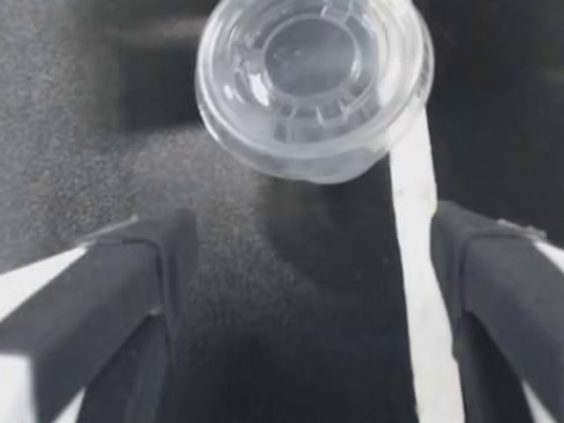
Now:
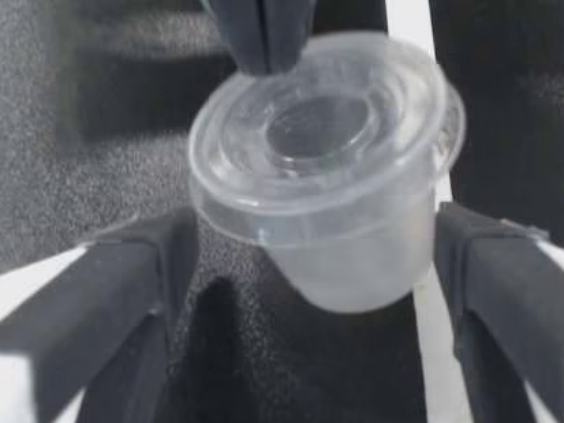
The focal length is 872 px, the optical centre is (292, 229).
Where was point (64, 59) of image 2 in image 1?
[83, 10]
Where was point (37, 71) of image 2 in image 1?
[59, 21]
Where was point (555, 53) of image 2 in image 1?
out of view
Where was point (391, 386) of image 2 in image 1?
[375, 278]
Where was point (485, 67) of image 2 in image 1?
[454, 5]
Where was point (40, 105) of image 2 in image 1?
[62, 51]
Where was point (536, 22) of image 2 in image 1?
out of view
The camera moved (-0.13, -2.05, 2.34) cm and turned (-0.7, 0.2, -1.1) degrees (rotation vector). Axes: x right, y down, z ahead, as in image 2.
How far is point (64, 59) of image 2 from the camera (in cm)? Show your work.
Same point in image 1: (83, 10)
Lens distortion: small
With the camera's turn undone = (83, 10) rotated by (0.7, -0.2, 1.1) degrees = (83, -6)
Disparity in y = -6 - 59 = -65 px
Pixels from centre = -6 - 229 = -235 px
Depth = (focal length · move down - pixels from centre · move ahead) / disparity = (872 · (-2.05) - (-235) · 2.34) / (-65) = (-1787.6 - (-549.9)) / (-65) = -1237.7 / (-65) = 19.0 cm
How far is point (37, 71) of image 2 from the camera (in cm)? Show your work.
Same point in image 1: (59, 21)
Lens distortion: small
With the camera's turn undone = (59, 21) rotated by (0.7, -0.2, 1.1) degrees = (59, 5)
Disparity in y = 5 - 71 = -66 px
Pixels from centre = 5 - 229 = -224 px
Depth = (focal length · move down - pixels from centre · move ahead) / disparity = (872 · (-2.05) - (-224) · 2.34) / (-66) = (-1787.6 - (-524.16)) / (-66) = -1263.44 / (-66) = 19.1 cm
